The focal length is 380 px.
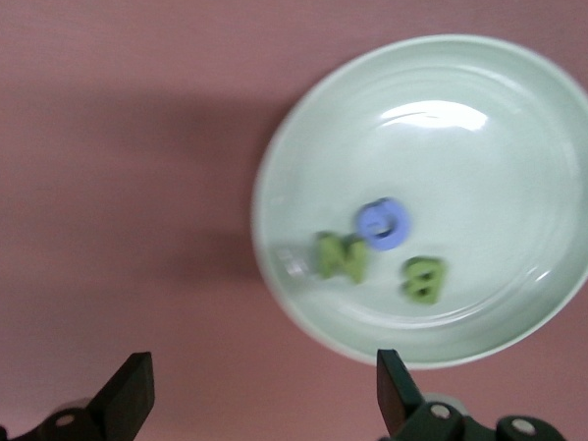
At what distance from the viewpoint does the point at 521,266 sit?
0.784ft

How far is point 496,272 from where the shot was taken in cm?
24.3

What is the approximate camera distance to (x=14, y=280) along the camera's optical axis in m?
0.272

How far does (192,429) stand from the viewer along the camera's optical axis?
1.009ft

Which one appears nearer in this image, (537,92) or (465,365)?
(537,92)

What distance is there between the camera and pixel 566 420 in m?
0.282

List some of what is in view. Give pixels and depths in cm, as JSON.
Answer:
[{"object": "mint plate", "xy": [523, 129], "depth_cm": 21.4}]

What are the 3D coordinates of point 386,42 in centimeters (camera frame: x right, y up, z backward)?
(5.2, 10.0, -21.2)

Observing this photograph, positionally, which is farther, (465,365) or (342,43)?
(465,365)

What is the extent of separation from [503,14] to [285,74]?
0.400 feet

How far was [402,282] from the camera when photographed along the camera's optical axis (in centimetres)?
24.8

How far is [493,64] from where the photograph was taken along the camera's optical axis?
0.644 ft

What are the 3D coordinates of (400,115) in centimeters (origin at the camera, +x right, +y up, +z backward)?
(6.1, 6.0, -21.8)

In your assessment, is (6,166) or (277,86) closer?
(277,86)

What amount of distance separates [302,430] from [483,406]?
0.138 metres

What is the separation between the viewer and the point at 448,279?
247 mm

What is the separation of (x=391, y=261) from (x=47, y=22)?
0.825ft

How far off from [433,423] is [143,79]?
22.5 centimetres
